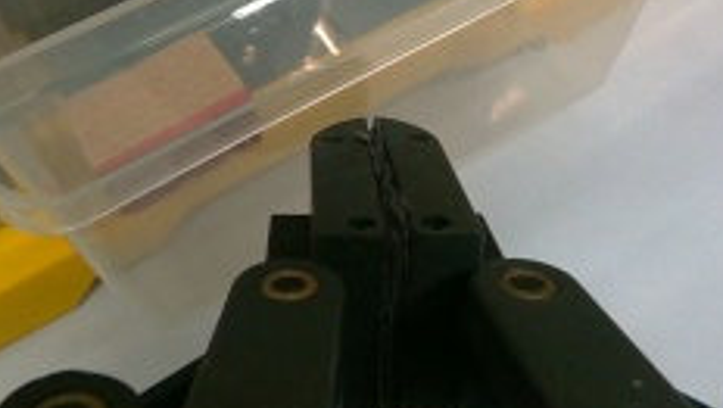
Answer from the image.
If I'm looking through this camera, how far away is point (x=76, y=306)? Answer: 6.2 in.
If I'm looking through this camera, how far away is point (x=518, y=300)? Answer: 2.9 in.
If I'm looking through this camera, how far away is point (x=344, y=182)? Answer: 3.6 in.
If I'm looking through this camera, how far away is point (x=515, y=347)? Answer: 2.6 in.
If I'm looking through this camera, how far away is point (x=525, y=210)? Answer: 6.7 in.
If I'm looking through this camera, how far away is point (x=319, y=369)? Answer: 2.5 in.
